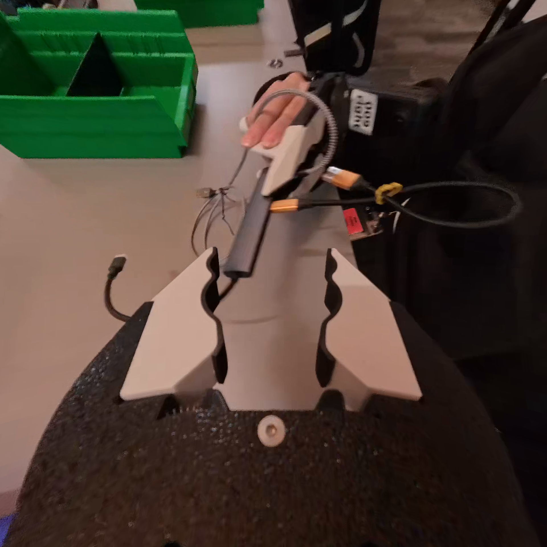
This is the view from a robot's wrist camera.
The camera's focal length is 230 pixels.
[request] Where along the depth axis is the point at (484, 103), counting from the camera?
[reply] Roughly 29.6 cm
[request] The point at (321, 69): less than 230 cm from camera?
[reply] Yes
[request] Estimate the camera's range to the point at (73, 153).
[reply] Roughly 36.7 cm
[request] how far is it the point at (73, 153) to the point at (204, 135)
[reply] Roughly 20.9 cm
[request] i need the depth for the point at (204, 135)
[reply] Roughly 40.9 cm
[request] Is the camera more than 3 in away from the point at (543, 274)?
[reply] Yes
